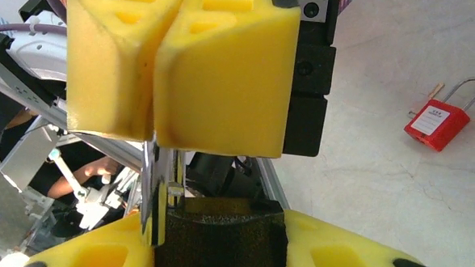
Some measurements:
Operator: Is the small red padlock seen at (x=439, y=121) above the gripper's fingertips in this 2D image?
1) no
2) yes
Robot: 2) yes
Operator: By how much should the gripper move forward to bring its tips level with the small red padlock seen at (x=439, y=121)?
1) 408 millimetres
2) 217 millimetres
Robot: 2) 217 millimetres
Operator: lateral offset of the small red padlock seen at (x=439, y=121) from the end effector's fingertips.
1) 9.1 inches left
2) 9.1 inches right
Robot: 2) 9.1 inches right
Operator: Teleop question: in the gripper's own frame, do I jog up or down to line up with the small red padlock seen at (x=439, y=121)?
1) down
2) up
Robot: 1) down
